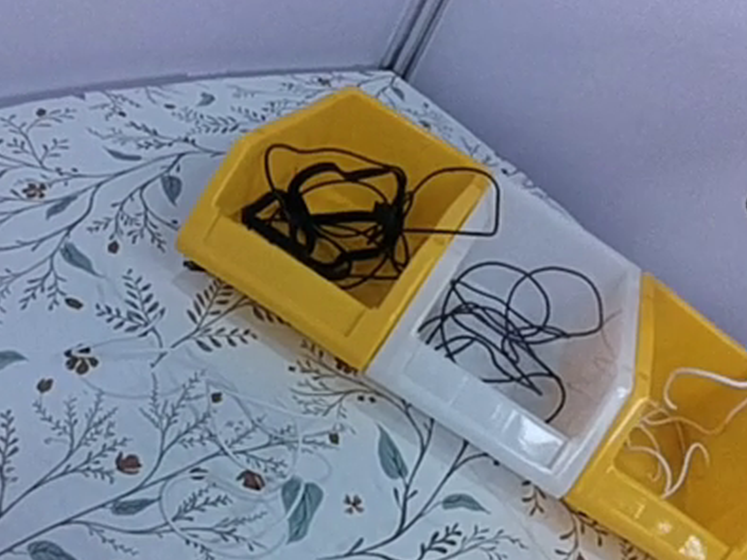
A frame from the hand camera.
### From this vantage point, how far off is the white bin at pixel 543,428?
~31.7 centimeters

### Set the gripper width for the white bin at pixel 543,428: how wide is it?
~11.8 centimeters

